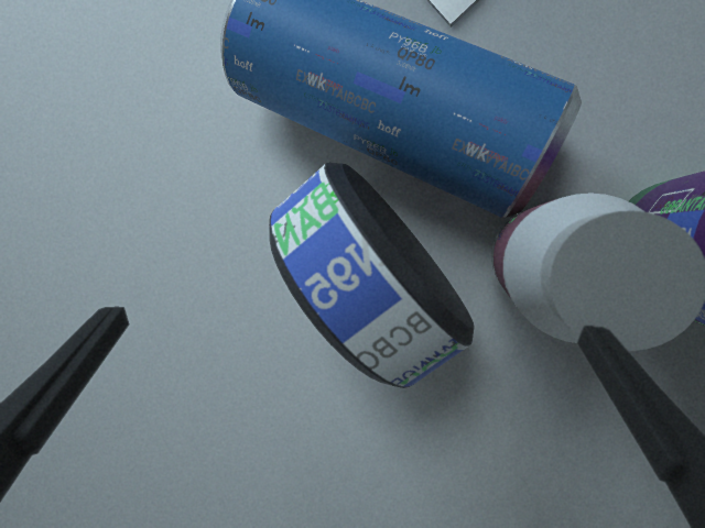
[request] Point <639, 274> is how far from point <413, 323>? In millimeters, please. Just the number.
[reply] 59
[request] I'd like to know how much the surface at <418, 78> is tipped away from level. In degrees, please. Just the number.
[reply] 5
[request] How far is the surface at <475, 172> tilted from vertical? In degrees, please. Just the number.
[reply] 48
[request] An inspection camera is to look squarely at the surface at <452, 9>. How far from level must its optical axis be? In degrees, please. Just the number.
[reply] 90
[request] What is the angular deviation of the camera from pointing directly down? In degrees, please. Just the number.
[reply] 14
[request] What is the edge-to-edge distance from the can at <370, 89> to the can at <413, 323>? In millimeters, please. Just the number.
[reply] 9
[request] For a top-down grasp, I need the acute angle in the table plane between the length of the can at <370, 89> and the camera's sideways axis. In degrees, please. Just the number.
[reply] 26
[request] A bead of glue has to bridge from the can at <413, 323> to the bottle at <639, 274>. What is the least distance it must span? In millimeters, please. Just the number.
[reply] 16
